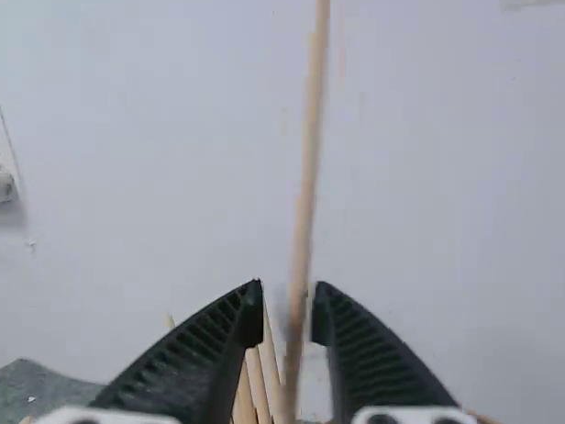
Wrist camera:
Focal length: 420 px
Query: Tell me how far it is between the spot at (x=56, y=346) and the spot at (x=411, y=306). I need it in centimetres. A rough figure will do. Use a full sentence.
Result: The actual distance between the spot at (x=56, y=346) and the spot at (x=411, y=306) is close to 47 cm.
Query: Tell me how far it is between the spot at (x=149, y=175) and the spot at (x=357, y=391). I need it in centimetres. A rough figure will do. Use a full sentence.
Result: The actual distance between the spot at (x=149, y=175) and the spot at (x=357, y=391) is close to 35 cm.
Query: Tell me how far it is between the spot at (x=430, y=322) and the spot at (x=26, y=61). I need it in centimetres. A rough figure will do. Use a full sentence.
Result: The actual distance between the spot at (x=430, y=322) and the spot at (x=26, y=61) is close to 45 cm.
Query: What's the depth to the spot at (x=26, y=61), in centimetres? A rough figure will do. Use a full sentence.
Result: From the lens, the spot at (x=26, y=61) is about 42 cm away.
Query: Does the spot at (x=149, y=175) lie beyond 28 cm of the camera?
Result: Yes
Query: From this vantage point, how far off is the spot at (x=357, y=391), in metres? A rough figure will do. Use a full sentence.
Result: Along the camera's viewing axis, the spot at (x=357, y=391) is 0.08 m out.
